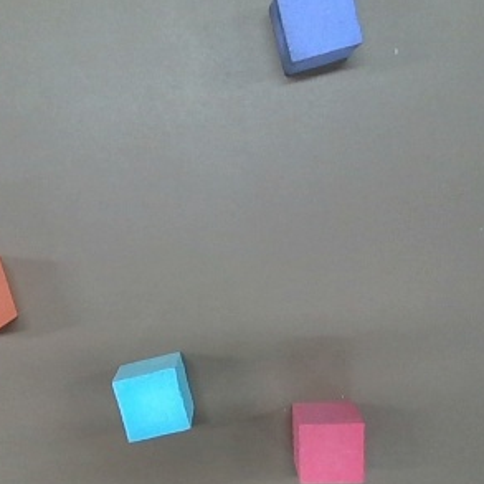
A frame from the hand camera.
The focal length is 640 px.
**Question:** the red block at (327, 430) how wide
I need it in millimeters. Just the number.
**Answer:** 62

